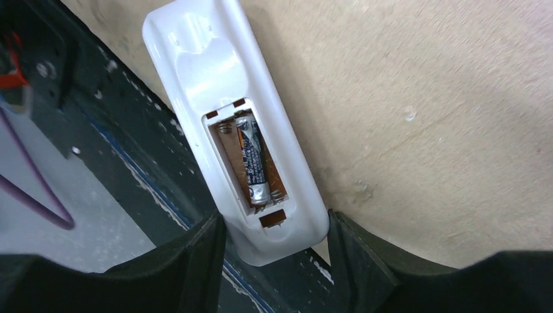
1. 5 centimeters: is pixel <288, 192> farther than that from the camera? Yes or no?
Yes
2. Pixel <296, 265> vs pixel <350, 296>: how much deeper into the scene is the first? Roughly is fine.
8 centimeters
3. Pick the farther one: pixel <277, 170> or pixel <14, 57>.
Pixel <14, 57>
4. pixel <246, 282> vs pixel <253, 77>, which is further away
Pixel <246, 282>
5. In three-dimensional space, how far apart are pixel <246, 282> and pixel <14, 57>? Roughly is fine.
29 centimeters
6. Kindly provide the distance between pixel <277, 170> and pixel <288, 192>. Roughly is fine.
1 centimeter
